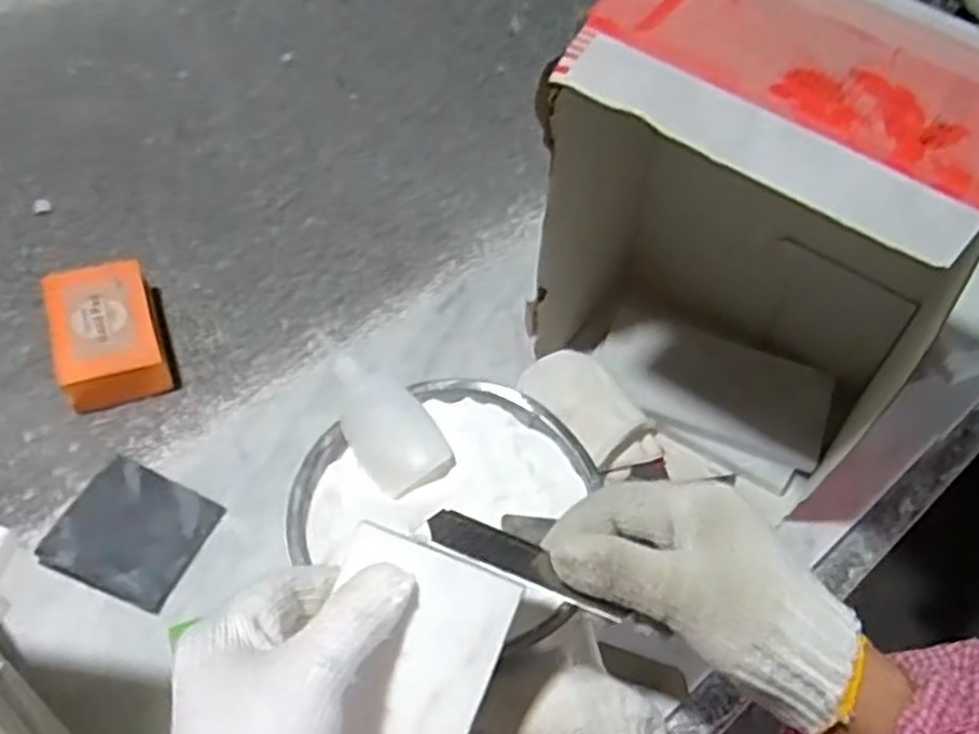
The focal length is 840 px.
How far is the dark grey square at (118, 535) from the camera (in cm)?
45.7
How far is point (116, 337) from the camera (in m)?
0.516
